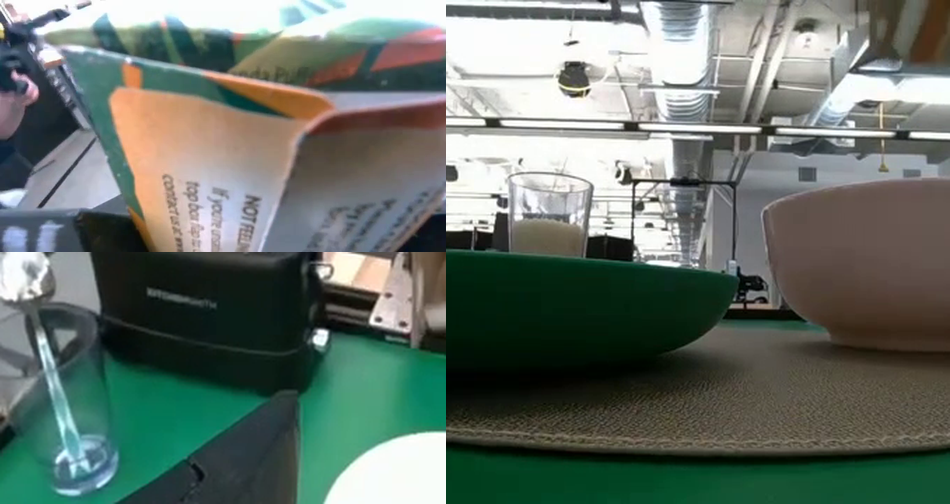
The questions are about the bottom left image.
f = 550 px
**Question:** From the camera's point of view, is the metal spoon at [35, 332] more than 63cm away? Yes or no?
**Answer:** no

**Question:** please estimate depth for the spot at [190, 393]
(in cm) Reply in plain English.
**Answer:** Somewhere near 59.8cm.

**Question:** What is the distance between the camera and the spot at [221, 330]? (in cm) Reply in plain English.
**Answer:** 54.3cm.

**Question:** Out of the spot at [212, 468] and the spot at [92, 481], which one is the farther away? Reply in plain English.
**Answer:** I think the spot at [92, 481].

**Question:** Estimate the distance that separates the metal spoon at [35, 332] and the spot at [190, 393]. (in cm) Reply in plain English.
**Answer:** Best guess: 17.9cm.

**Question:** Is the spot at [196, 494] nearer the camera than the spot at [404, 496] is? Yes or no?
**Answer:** yes

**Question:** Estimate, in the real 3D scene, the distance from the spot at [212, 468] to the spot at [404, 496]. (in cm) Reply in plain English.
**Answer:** Just about 37.6cm.

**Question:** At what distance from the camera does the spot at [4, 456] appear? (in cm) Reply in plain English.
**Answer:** It's 56.1cm away.

